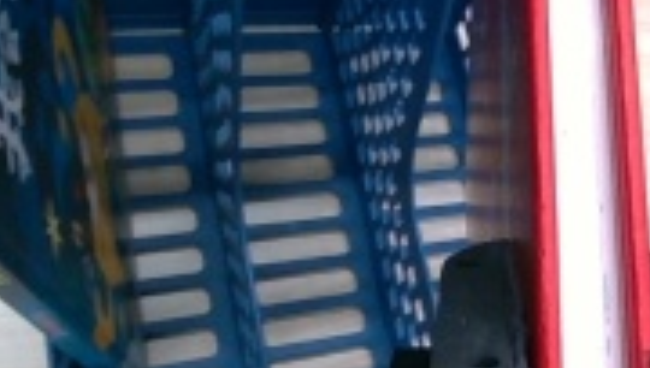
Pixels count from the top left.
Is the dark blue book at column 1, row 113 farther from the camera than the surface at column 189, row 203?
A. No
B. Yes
A
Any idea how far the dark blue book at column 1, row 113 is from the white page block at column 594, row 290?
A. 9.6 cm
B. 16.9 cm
B
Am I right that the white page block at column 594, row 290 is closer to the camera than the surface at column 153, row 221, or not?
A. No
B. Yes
B
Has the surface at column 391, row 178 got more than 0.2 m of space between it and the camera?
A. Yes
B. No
A
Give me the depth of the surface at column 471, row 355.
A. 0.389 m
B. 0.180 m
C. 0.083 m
C
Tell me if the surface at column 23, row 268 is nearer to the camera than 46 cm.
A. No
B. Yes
B
